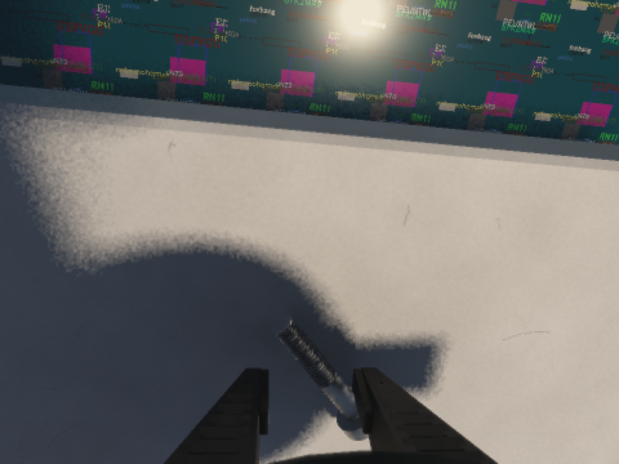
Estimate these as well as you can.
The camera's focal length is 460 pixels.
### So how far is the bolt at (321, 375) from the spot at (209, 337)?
Best guess: 3.0 centimetres.

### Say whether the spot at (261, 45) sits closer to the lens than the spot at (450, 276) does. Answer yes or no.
no

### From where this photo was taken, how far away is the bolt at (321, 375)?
Roughly 11.4 centimetres.

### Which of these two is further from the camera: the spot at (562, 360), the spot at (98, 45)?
That's the spot at (98, 45).

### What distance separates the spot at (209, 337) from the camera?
Roughly 11.5 centimetres.

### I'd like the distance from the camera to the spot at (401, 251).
Its depth is about 11.2 centimetres.

